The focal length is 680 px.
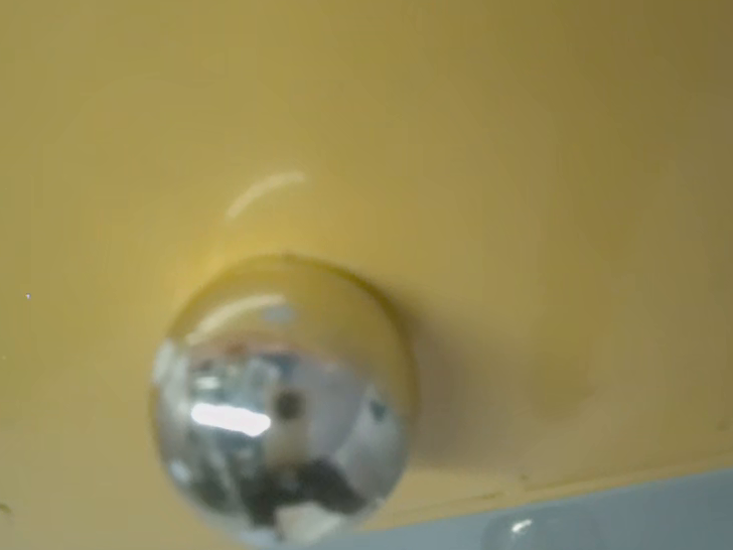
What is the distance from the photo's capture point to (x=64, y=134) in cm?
4.4

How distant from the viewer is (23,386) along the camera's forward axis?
2.14 inches

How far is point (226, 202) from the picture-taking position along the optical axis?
0.153ft

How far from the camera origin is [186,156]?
4.5 centimetres

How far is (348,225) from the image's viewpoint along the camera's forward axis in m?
0.05

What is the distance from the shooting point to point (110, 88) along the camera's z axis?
0.141ft

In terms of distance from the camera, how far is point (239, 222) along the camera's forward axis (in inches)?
1.82
